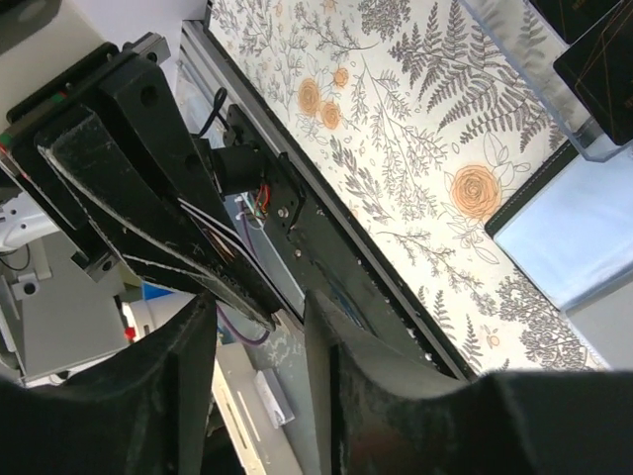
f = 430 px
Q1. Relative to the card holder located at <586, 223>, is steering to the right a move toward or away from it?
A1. toward

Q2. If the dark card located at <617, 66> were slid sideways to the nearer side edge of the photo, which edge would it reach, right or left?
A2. right

